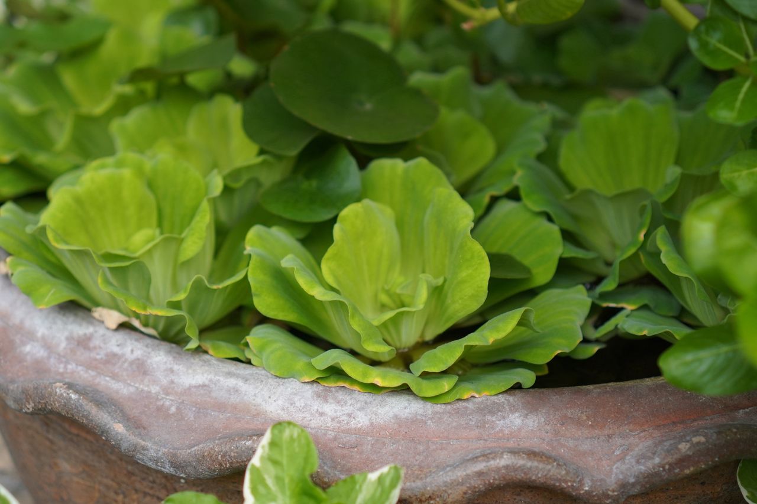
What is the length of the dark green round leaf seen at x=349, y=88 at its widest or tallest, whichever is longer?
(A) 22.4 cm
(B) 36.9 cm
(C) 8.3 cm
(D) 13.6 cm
C
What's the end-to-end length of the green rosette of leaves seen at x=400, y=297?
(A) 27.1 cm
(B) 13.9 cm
B
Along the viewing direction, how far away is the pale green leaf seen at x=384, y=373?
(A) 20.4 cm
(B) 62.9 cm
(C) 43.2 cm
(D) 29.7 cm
C
